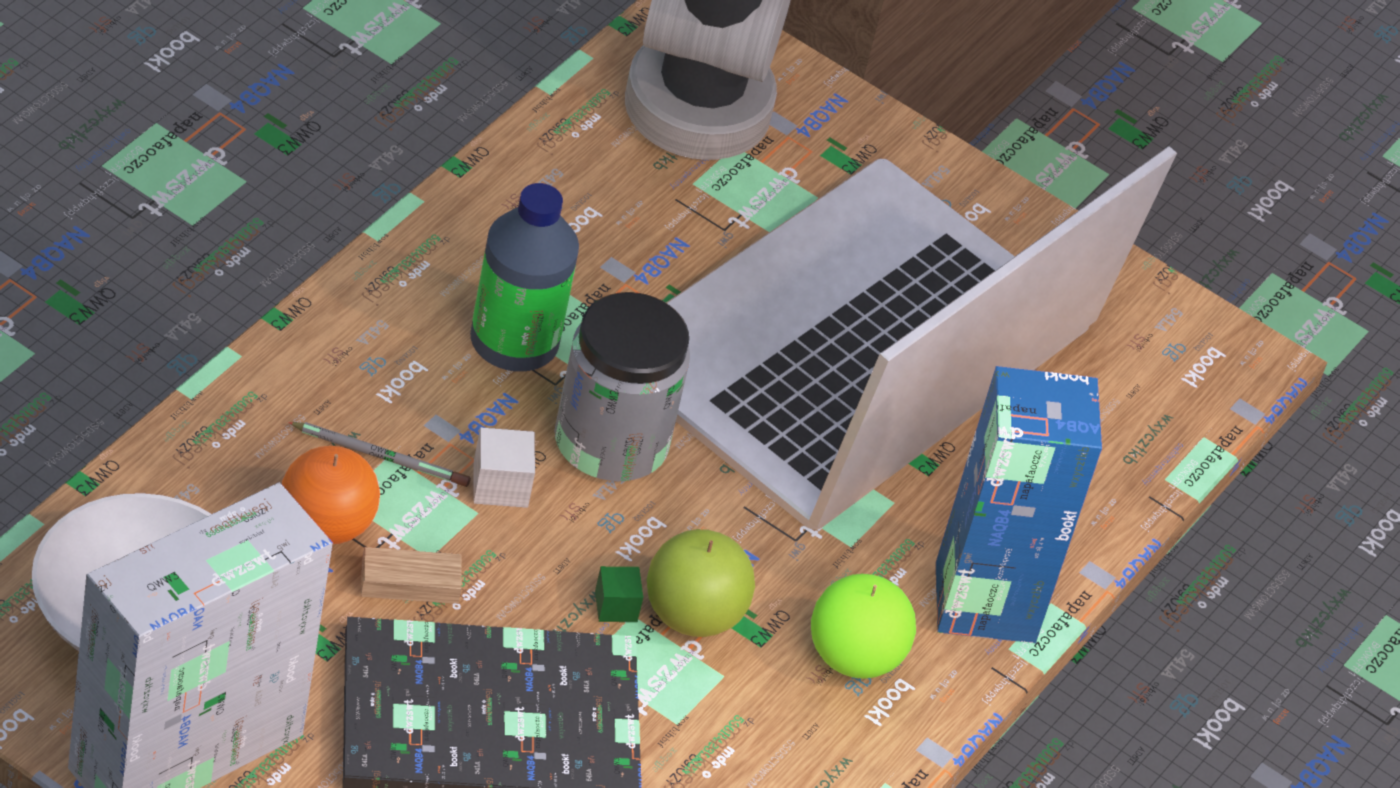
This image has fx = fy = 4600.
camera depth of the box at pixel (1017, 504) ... 3.1 m
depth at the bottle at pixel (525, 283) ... 3.2 m
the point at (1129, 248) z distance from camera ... 3.3 m
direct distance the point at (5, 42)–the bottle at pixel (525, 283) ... 1.4 m
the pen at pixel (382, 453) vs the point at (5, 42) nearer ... the pen at pixel (382, 453)
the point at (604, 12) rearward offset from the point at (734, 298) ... 1.3 m
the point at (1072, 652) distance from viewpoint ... 3.2 m
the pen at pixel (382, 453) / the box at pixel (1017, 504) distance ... 0.5 m
